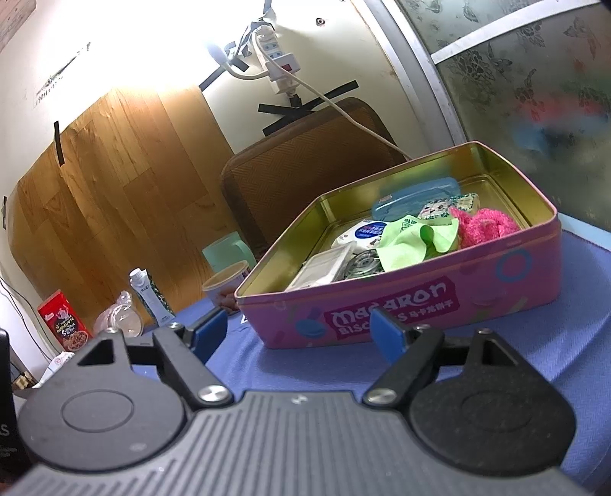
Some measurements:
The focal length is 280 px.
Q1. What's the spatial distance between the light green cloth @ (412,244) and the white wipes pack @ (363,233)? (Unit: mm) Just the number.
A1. 141

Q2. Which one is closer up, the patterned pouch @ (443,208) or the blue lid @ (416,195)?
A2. patterned pouch

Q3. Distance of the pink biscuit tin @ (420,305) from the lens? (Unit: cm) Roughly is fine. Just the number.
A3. 19

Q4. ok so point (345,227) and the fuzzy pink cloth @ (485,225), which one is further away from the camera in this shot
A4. point (345,227)

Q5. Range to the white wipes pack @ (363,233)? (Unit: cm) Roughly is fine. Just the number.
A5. 40

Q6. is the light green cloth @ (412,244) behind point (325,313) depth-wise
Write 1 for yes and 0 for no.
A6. 1

